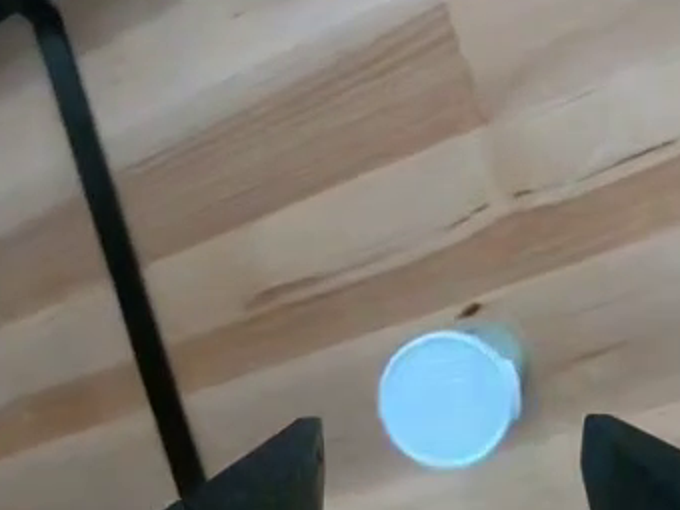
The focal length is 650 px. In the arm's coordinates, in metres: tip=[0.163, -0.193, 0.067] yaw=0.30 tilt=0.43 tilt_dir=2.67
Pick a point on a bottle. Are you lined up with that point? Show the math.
Bottle: at (449, 397)
Where the gripper would land: (490, 418)
Error right in the image ≈ -0.008 m
Error up in the image ≈ 0.004 m
Image right, in the arm's axes = (cos(yaw), sin(yaw)) = (cos(0.30), sin(0.30)) = (0.955, 0.296)
Image up, in the arm's axes = (-sin(yaw), cos(yaw)) = (-0.296, 0.955)
Move = error right · image right + error up · image up = -0.008 · (0.955, 0.296) + 0.004 · (-0.296, 0.955) = (-0.009, 0.001) m
Goal = tip + move = (0.163, -0.193) + (-0.009, 0.001) = (0.154, -0.192) m
Length of the move = √((-0.009)² + 0.001²) = 0.009 m
Lined up (within 0.02 m)? 0.009 < 0.02, so yes
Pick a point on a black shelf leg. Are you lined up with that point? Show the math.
Black shelf leg: at (121, 273)
Where the gripper would land: (490, 418)
Error right in the image ≈ -0.138 m
Error up in the image ≈ 0.030 m
Image right, in the arm's axes = (cos(yaw), sin(yaw)) = (cos(0.30), sin(0.30)) = (0.955, 0.296)
Image up, in the arm's axes = (-sin(yaw), cos(yaw)) = (-0.296, 0.955)
Move = error right · image right + error up · image up = -0.138 · (0.955, 0.296) + 0.030 · (-0.296, 0.955) = (-0.141, -0.012) m
Goal = tip + move = (0.163, -0.193) + (-0.141, -0.012) = (0.022, -0.205) m
Length of the move = √((-0.141)² + (-0.012)²) = 0.142 m
Lined up (within 0.02 m)? 0.142 ≥ 0.02, so no
